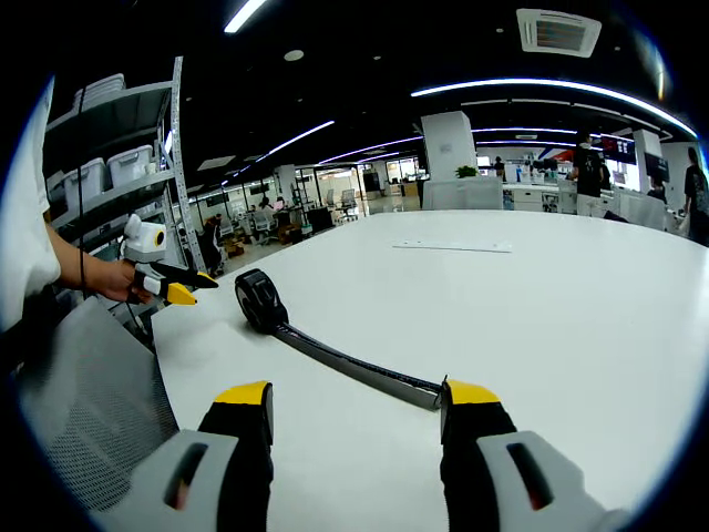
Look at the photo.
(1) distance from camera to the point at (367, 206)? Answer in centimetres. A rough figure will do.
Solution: 509 centimetres from the camera.
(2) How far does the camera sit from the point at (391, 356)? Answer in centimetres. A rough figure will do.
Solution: Around 23 centimetres.
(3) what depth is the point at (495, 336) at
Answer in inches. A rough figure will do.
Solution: The depth is 9 inches.
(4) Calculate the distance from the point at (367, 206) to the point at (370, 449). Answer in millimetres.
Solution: It's about 5214 millimetres.
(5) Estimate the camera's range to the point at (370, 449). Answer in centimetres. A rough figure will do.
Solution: About 14 centimetres.
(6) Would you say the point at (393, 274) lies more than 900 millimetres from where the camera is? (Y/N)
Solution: N.
